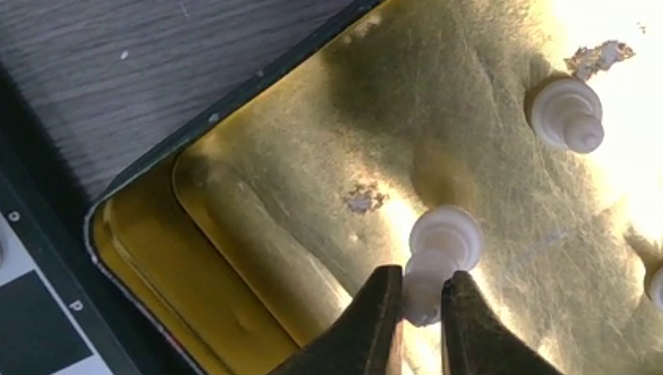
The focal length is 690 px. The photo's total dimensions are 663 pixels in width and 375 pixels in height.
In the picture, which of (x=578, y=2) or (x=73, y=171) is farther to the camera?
(x=73, y=171)

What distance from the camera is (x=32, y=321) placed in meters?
0.222

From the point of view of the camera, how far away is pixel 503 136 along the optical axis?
0.193m

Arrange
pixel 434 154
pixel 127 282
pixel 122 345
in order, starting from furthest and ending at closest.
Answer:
pixel 122 345
pixel 434 154
pixel 127 282

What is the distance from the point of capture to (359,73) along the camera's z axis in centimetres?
19.6

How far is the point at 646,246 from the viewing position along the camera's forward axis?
0.194 metres

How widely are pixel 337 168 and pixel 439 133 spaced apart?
0.104ft

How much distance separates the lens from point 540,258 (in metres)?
0.201

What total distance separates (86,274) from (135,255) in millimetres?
45

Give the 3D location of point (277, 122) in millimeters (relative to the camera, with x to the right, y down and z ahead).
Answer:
(-15, -19, 204)

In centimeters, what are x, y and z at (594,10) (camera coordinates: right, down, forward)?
(7.2, -4.9, 17.9)

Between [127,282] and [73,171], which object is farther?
[73,171]

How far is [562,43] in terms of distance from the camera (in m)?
0.183

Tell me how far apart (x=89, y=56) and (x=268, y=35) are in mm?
54

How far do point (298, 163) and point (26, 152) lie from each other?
0.257 feet

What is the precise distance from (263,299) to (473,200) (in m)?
0.073

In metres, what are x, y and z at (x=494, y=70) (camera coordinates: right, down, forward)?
(0.046, -0.033, 0.189)

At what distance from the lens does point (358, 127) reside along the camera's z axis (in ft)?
0.656

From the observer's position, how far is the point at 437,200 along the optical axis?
20.2 cm

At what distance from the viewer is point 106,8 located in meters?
0.208

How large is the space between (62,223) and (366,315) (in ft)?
0.428

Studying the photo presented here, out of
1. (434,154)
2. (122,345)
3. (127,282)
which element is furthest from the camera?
(122,345)

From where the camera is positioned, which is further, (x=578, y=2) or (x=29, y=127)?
(x=29, y=127)
